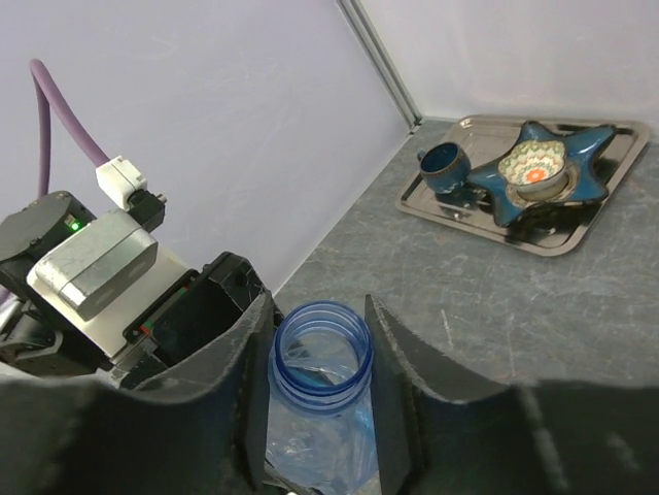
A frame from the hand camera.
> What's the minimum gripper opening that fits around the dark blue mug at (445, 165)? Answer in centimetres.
8.4 cm
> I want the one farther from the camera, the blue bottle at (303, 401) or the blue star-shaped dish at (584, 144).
The blue star-shaped dish
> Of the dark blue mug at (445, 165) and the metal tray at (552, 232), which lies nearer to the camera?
The metal tray
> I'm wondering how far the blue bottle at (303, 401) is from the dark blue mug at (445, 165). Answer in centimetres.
68.8 cm
